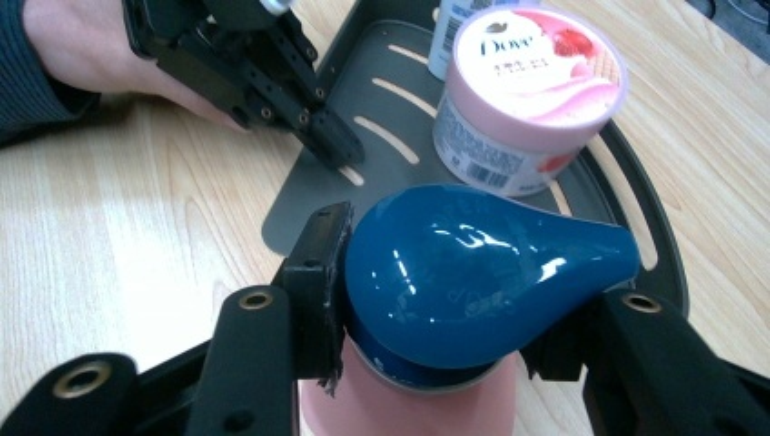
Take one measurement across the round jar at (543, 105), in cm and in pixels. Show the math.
Physical size ≈ 8.4 cm
Opposite edges: (446, 82), (605, 121)
Apparent size = sqrt((605 - 446)^2 + (121 - 82)^2) = 164 px
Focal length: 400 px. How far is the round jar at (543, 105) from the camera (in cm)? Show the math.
Depth = focal length * physical size / apparent size = 400 * 8.4 / 164 = 20.5 cm
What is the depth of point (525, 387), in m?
0.204
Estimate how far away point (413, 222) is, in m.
0.079
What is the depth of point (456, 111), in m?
0.219
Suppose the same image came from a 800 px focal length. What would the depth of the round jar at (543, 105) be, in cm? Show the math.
Depth = focal length * physical size / apparent size = 800 * 8.4 / 164 = 41.0 cm
